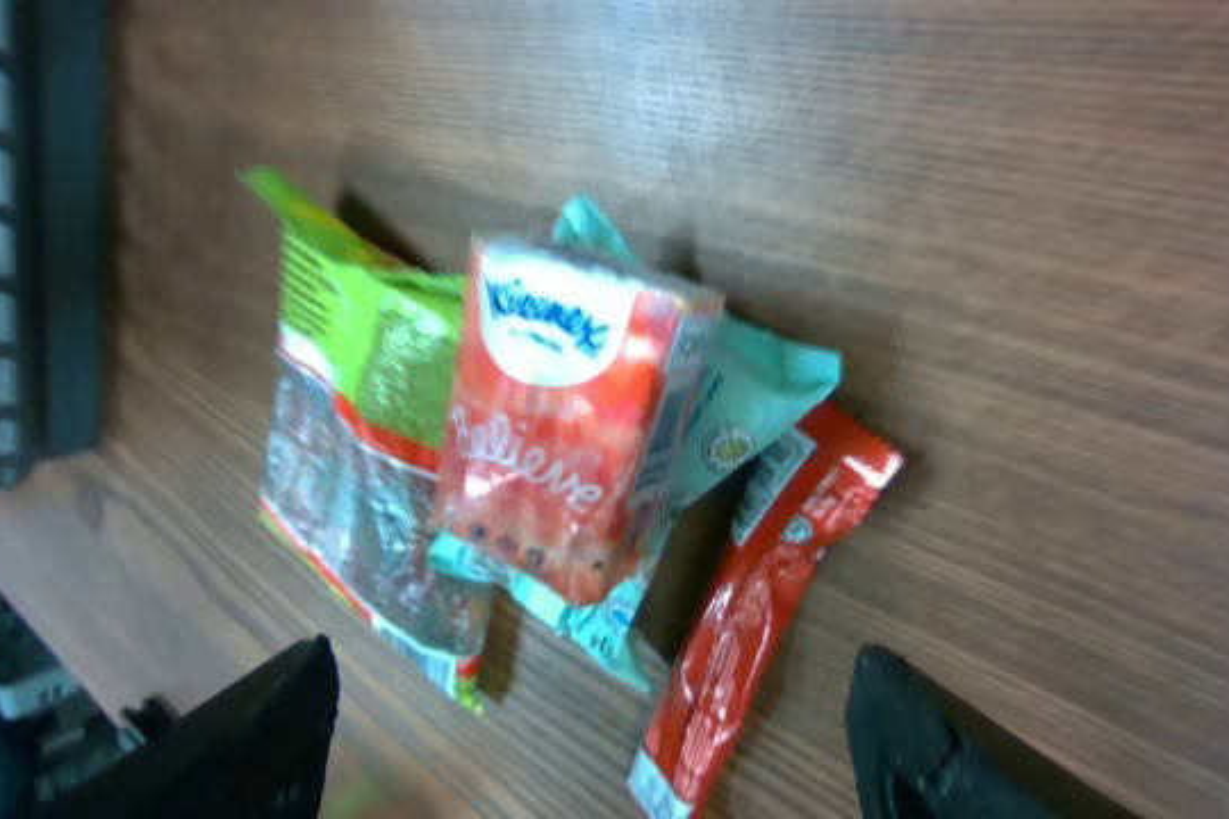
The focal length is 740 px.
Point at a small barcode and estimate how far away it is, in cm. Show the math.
Pixel: (793, 447)
Endpoints: (734, 524), (801, 432)
Apparent size = √((801 - 734)² + (524 - 432)²) = 114 px
Real size ≈ 2.9 cm
Depth = focal length × real size / apparent size = 740 × 2.9 / 114 = 18.8 cm
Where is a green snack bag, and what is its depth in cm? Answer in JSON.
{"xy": [367, 310], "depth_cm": 24.1}
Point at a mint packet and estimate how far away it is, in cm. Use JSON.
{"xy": [772, 376], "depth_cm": 17.3}
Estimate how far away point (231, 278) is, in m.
0.339
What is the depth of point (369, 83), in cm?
26.8
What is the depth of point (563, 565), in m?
0.164
